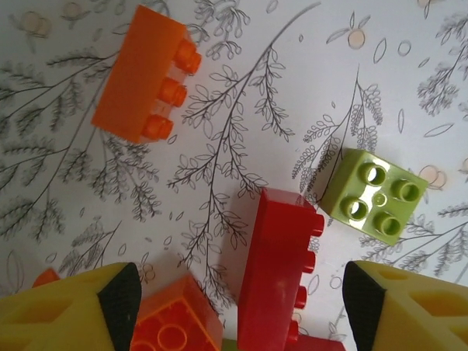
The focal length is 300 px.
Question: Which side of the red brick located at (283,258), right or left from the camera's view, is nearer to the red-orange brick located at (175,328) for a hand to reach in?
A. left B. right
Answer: A

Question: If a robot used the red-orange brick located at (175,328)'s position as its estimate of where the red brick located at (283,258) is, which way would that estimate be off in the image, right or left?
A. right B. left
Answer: B

